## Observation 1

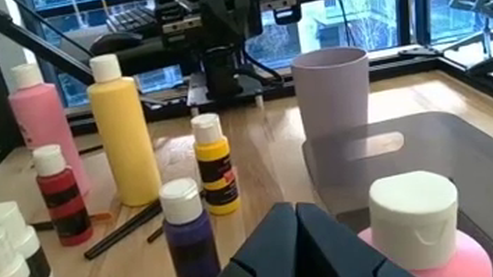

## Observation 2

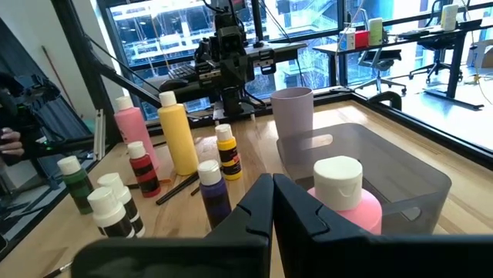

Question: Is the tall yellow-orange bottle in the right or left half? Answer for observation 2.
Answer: left

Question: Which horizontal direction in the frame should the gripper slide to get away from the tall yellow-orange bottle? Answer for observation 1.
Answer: right

